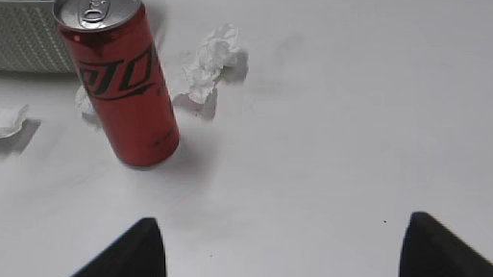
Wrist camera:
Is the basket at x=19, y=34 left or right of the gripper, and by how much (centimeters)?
22 to the left

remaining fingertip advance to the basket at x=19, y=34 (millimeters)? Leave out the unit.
309

